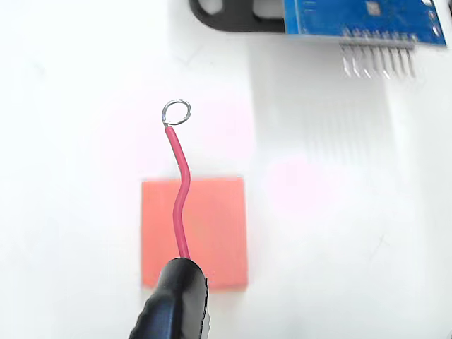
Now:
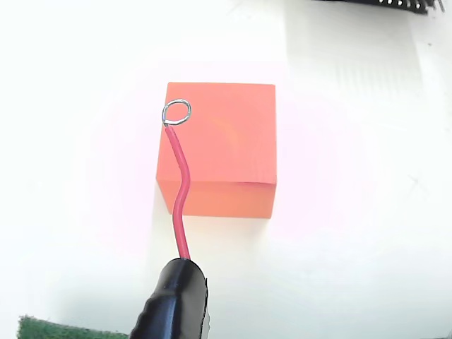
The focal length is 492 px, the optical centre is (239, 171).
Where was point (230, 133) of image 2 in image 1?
[205, 234]
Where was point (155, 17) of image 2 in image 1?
[123, 70]
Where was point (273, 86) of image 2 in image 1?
[242, 180]
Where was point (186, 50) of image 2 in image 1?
[156, 109]
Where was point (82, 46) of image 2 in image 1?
[54, 107]
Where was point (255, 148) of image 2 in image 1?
[229, 247]
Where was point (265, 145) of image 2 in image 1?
[238, 243]
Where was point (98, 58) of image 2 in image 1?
[71, 122]
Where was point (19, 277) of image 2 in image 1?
out of view
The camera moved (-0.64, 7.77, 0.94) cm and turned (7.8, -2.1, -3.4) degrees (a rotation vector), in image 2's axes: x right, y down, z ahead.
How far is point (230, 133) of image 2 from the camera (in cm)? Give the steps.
Same point in image 1: (205, 234)
Lens distortion: small
Corrected for the turn = (205, 234) rotated by (-7.8, 2.1, 3.4) degrees = (217, 302)
Disparity in y = 302 - 133 = 169 px
Pixels from centre = 302 - 171 = 131 px
Depth = (focal length * move down - pixels from centre * move ahead) / disparity = (492 * 7.77 - 131 * 0.94) / 169 = (3822.84 - 123.14) / 169 = 3699.7 / 169 = 21.9 cm
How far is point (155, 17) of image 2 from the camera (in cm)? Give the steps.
Same point in image 1: (123, 70)
Lens distortion: too large to triangulate
Estimated depth: about 31.8 cm
